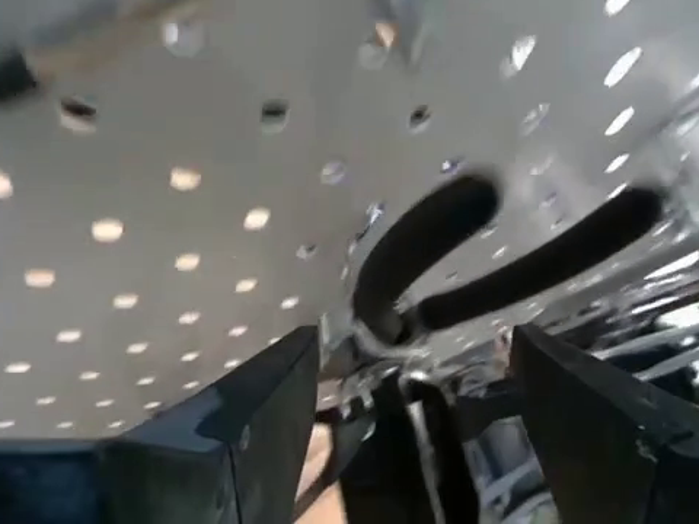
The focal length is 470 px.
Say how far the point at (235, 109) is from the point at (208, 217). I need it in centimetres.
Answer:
3.6
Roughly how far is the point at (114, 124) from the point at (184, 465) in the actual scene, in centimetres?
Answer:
7.4
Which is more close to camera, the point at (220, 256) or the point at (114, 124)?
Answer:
point at (114, 124)
